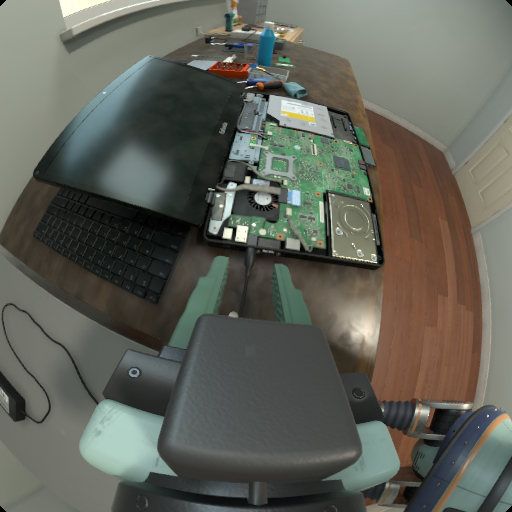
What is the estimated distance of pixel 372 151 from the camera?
376 millimetres

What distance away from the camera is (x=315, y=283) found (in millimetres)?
258

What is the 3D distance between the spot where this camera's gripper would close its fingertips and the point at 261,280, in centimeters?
8.8

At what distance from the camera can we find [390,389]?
0.865 m

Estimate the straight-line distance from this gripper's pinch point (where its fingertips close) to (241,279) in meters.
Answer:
0.086

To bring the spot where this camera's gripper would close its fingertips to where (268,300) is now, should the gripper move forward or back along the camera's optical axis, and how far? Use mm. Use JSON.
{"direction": "forward", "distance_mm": 77}

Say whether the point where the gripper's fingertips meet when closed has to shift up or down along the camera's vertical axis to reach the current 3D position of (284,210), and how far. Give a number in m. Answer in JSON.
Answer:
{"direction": "up", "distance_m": 0.069}

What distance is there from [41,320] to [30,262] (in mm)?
99

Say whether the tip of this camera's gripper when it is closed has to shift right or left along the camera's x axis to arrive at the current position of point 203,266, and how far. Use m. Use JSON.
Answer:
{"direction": "left", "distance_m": 0.058}

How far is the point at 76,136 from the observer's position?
0.184 m

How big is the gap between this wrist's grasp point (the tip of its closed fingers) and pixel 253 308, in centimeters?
8.7

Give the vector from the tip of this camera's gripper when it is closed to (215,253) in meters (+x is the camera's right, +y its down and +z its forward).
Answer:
(-0.045, -0.014, 0.092)

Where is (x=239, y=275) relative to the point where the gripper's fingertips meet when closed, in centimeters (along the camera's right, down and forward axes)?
(-1.5, 1.2, 8.5)

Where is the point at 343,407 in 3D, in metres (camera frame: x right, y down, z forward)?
(0.015, 0.026, 0.028)

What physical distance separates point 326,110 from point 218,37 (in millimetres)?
879

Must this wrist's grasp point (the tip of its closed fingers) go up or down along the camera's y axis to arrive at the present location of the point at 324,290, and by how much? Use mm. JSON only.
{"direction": "down", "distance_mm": 32}

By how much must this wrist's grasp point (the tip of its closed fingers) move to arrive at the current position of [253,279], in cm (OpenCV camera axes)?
(0.2, 1.7, 8.5)

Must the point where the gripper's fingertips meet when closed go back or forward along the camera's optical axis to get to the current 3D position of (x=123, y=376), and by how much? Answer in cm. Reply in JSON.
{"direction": "back", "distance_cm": 12.2}

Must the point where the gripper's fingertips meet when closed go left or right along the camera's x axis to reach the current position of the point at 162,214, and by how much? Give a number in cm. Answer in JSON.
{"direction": "left", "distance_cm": 9.9}

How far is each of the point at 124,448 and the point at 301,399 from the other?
0.133 ft
